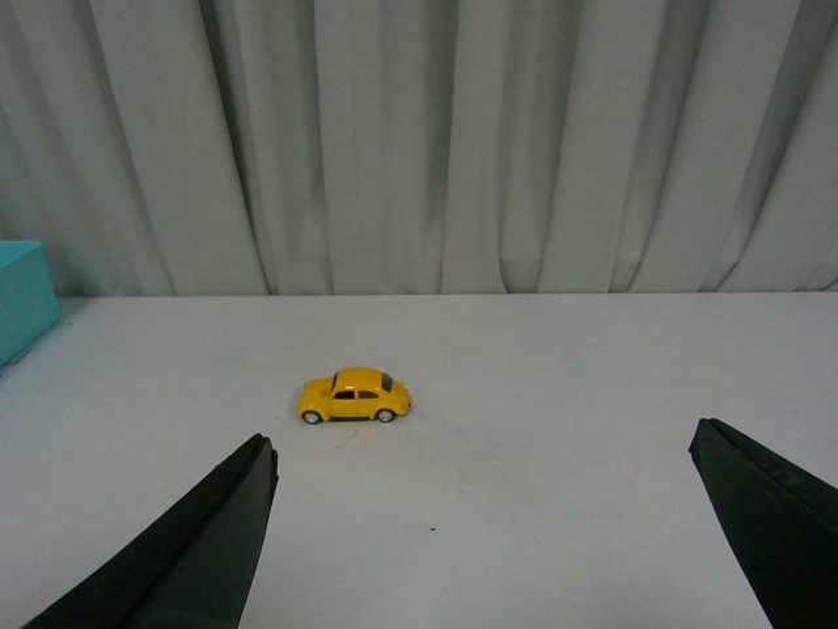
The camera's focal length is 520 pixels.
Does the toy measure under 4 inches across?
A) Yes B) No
A) Yes
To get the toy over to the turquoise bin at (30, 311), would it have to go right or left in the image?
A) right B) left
B) left
